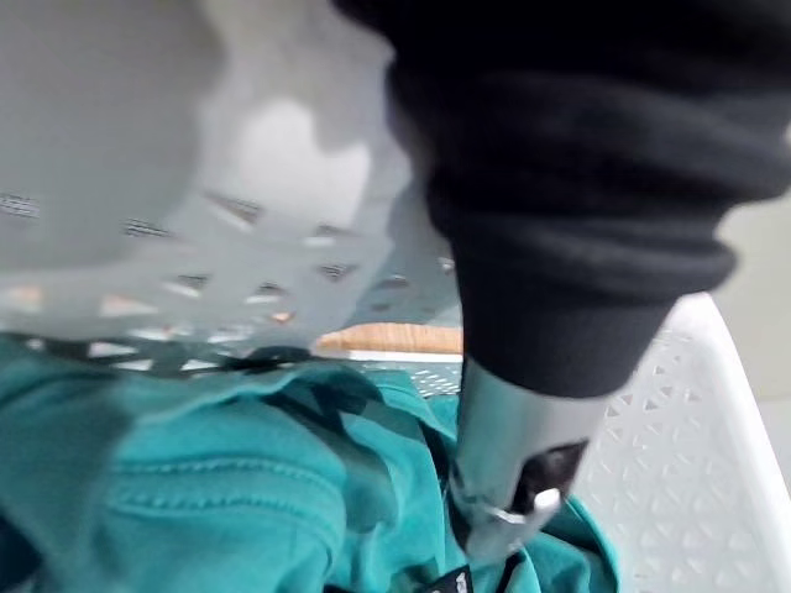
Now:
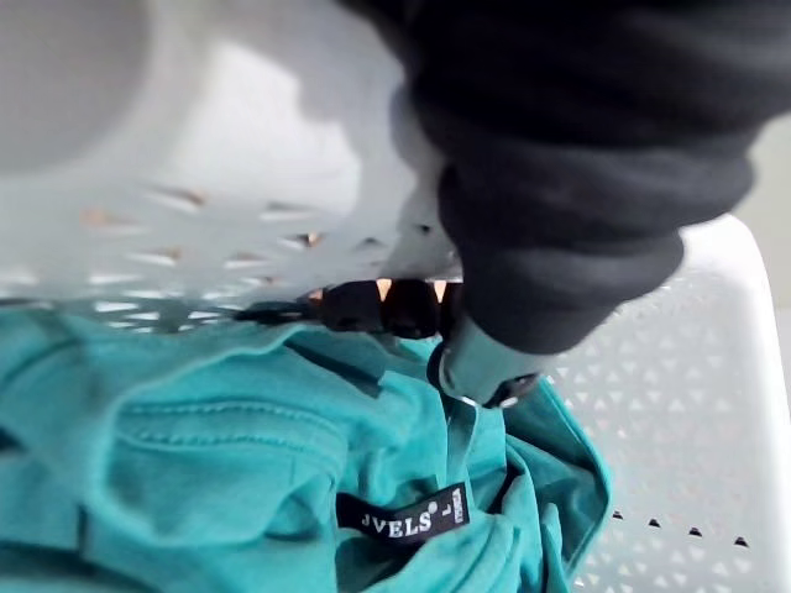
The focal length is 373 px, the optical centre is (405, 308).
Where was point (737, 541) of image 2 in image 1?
out of view
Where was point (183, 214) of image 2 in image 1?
moved
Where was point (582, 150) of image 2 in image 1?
on the gripper
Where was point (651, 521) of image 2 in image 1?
out of view
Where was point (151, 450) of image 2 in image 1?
moved
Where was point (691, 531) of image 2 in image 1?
out of view
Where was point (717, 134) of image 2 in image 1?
on the gripper
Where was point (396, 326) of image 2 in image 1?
moved
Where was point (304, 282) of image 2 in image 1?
moved
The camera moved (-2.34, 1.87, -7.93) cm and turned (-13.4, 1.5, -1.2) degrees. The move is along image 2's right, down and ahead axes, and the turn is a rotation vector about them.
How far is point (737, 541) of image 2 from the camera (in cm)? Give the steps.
Match in image 1: out of view, so can't triangulate
Depth by eye ≈ 17.5 cm
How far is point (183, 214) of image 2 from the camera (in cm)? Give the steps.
Match in image 1: it moved, so can't triangulate
Depth by eye ≈ 6.6 cm
